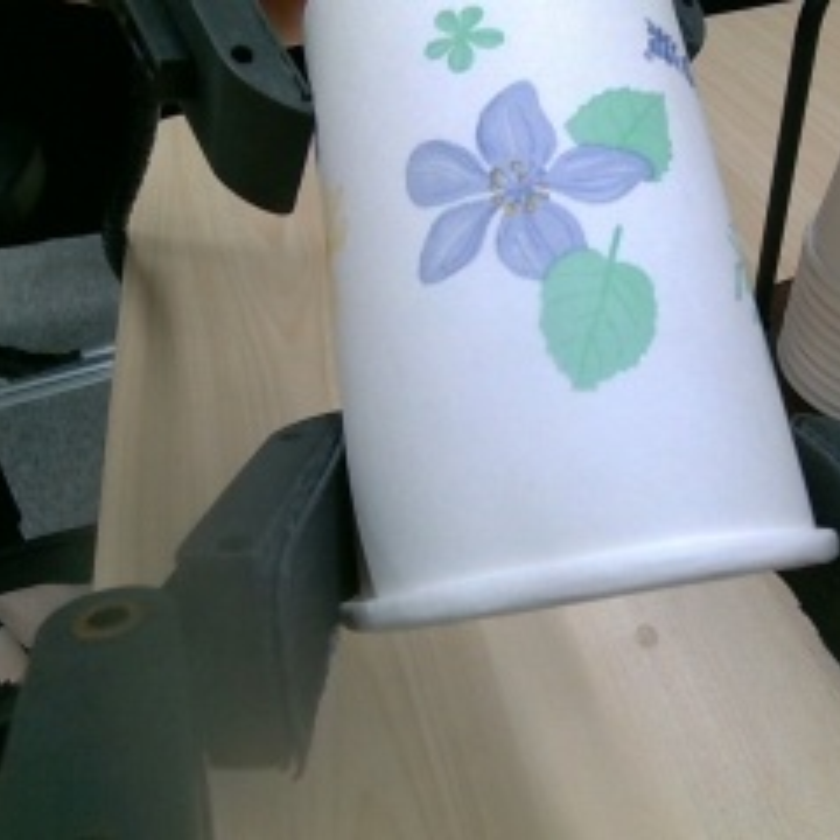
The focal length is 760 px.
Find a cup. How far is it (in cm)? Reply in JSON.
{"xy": [554, 316], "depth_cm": 6.4}
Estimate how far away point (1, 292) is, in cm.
126.0
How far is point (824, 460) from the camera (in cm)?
7.8
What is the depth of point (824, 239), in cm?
21.9
